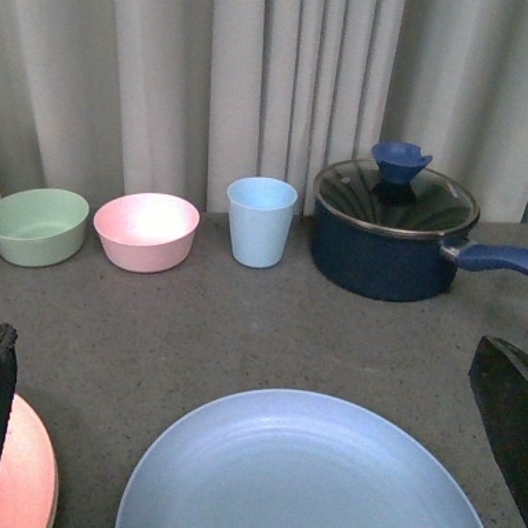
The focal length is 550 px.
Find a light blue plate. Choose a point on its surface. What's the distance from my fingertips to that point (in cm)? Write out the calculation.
Where the fingertips would meet: pixel (237, 351), depth ≈ 10.0 cm
Light blue plate: pixel (266, 470), depth ≈ 38.1 cm
Forward = object depth - fingertip depth = 38.1 - 10.0 = 28.1 cm
Right of the fingertips ≈ 4.2 cm
Down from the fingertips ≈ 14.7 cm
Distance = sqrt(forward^2 + right^2 + down^2) = sqrt(28.1^2 + 4.2^2 + 14.7^2) = 32.0 cm
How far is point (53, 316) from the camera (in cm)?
52.6
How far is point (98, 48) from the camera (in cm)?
63.3
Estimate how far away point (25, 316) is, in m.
0.53
